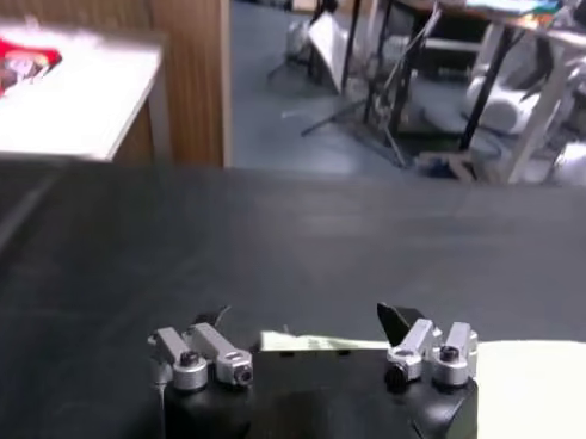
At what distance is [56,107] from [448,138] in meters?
2.29

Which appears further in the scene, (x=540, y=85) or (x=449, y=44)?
(x=449, y=44)

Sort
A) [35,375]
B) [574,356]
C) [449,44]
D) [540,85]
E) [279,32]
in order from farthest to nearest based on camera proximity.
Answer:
[279,32] > [449,44] > [540,85] > [574,356] > [35,375]

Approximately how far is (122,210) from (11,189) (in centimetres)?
11.0

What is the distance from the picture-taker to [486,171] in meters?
2.10

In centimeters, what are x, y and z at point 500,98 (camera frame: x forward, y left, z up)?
(248.9, -132.5, 77.1)

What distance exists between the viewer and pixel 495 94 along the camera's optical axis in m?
2.52

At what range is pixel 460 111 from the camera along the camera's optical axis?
2912 millimetres

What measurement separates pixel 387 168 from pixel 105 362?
1973mm

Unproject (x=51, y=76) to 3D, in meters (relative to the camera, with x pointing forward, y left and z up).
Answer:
(0.589, 0.366, 0.216)

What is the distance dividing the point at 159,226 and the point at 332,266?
0.15 meters

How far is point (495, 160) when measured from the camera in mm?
2293

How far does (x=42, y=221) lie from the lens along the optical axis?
1.073 feet

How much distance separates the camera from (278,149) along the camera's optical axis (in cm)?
213.6

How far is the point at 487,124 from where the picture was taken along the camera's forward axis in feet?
8.58

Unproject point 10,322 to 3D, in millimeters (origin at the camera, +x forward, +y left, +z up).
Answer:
(249, 182, -66)

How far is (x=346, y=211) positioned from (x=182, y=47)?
0.72m

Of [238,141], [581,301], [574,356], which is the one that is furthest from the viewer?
[238,141]

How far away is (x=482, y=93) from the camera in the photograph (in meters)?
2.14

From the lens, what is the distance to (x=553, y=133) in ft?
9.00

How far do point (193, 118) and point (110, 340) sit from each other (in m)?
0.77

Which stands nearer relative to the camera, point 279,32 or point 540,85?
point 540,85
